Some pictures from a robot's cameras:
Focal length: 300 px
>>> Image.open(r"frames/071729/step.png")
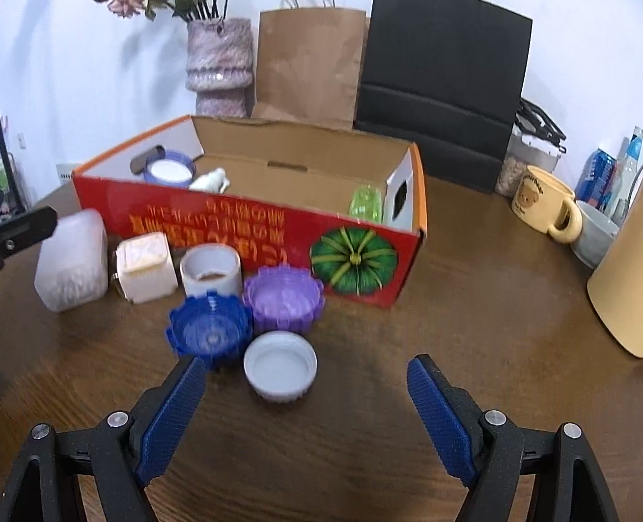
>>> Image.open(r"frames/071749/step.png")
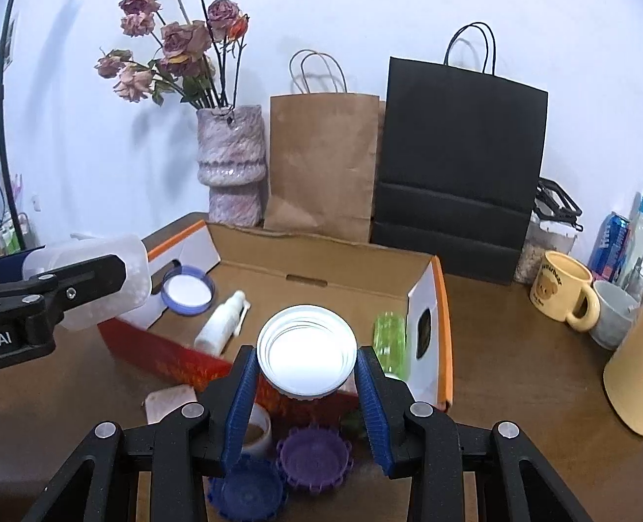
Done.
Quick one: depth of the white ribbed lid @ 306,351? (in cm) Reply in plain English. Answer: The camera's distance to the white ribbed lid @ 306,351 comes out to 11.6 centimetres.
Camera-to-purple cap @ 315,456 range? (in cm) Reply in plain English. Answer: In camera coordinates, the purple cap @ 315,456 has a depth of 17.7 centimetres.
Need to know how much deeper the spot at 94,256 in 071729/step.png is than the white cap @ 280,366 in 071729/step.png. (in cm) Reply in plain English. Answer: Taking the white cap @ 280,366 in 071729/step.png as the reference, the spot at 94,256 in 071729/step.png is farther away by 2.6 centimetres.
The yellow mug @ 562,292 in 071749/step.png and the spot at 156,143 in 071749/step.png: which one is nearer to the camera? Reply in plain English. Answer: When the yellow mug @ 562,292 in 071749/step.png and the spot at 156,143 in 071749/step.png are compared by distance to the camera, the closer is the yellow mug @ 562,292 in 071749/step.png.
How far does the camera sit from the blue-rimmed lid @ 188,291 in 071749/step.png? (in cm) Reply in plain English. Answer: The blue-rimmed lid @ 188,291 in 071749/step.png sits 34.4 centimetres from the camera.
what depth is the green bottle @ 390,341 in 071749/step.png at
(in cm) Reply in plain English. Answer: The camera sees the green bottle @ 390,341 in 071749/step.png at a depth of 27.0 centimetres.
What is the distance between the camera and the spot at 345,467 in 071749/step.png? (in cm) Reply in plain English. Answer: Looking through the camera, the spot at 345,467 in 071749/step.png is about 16.8 centimetres away.
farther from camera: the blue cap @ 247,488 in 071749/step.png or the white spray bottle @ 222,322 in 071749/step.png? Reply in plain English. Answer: Between the blue cap @ 247,488 in 071749/step.png and the white spray bottle @ 222,322 in 071749/step.png, the one lying at greater depth is the white spray bottle.
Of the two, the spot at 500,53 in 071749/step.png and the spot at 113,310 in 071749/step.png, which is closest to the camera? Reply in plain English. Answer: Of the spot at 500,53 in 071749/step.png and the spot at 113,310 in 071749/step.png, the lower depth value goes to the spot at 113,310 in 071749/step.png.
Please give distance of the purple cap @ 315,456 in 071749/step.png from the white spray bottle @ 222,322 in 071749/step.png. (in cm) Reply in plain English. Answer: From the purple cap @ 315,456 in 071749/step.png to the white spray bottle @ 222,322 in 071749/step.png it is 16.5 centimetres.
